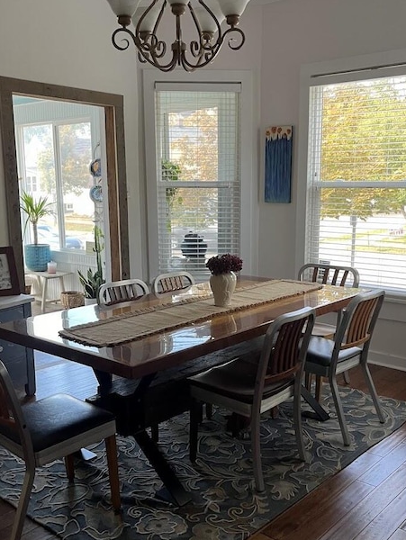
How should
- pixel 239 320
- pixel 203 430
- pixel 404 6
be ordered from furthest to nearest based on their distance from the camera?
pixel 404 6 → pixel 203 430 → pixel 239 320

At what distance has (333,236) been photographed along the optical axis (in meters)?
4.79

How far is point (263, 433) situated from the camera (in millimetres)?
3274

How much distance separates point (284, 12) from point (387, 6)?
891 millimetres

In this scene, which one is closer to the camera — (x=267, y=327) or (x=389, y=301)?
(x=267, y=327)

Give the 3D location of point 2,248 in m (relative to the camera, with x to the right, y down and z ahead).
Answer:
(-1.37, -0.14, 3.93)

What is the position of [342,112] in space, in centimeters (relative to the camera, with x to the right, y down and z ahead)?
(110, -125, 462)

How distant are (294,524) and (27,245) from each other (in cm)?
571

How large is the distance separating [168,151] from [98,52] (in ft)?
3.21

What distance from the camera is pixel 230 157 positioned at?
5087 mm

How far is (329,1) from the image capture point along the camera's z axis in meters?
4.57

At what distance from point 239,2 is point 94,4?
2.29 meters

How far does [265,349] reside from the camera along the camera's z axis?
8.30 ft

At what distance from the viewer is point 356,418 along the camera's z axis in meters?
3.50

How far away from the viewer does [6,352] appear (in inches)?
146

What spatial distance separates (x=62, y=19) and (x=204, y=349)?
10.1ft

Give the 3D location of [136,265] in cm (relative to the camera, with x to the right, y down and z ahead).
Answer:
(-59, -4, 510)

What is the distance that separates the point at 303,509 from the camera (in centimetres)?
252

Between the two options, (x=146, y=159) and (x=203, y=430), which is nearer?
(x=203, y=430)

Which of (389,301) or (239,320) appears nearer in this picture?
(239,320)

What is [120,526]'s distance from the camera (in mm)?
2383

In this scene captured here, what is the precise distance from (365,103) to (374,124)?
181 mm

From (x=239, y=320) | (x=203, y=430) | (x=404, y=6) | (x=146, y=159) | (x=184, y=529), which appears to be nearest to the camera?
(x=184, y=529)
